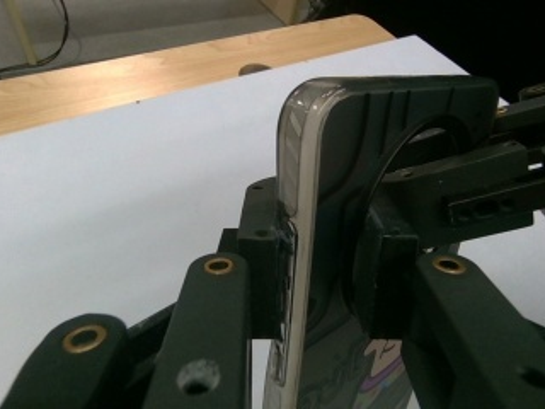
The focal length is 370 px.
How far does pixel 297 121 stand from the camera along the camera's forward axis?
74 mm

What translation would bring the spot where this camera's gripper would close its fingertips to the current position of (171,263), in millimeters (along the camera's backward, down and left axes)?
(-139, 33, 79)

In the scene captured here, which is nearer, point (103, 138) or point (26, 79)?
point (103, 138)

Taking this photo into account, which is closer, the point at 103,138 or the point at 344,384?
the point at 344,384

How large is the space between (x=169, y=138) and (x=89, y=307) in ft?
0.509

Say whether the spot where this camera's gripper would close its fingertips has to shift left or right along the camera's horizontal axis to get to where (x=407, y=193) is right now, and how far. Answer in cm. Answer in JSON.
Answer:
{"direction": "right", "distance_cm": 2.2}

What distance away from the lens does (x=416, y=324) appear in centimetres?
7.4

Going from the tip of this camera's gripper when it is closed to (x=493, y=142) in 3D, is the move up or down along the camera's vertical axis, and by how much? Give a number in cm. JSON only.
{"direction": "up", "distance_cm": 2.8}

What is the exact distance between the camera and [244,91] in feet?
1.239

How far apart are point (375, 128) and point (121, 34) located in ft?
5.857

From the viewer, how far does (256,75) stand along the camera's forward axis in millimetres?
397

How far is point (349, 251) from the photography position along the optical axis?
0.282 ft

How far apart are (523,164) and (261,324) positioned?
0.072m

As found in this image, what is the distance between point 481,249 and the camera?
11.95 inches

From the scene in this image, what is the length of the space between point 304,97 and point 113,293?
207 millimetres

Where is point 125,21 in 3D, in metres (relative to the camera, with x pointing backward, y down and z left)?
(-1.641, -0.818, 0.657)

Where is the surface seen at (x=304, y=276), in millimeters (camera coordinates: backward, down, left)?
(-82, 16, -7)

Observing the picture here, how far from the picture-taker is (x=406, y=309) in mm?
80

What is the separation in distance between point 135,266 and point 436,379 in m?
0.219

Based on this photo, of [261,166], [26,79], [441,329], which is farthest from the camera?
[26,79]

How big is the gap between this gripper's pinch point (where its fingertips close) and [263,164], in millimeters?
212

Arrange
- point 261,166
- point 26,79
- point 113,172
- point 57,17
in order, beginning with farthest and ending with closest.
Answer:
point 57,17
point 26,79
point 261,166
point 113,172

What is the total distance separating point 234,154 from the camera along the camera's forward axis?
32.3 centimetres

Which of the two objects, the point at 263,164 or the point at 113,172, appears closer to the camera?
the point at 113,172

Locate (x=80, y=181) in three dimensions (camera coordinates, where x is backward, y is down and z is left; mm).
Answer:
(-280, -17, 145)

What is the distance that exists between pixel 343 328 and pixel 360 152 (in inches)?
1.80

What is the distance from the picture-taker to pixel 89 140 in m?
0.306
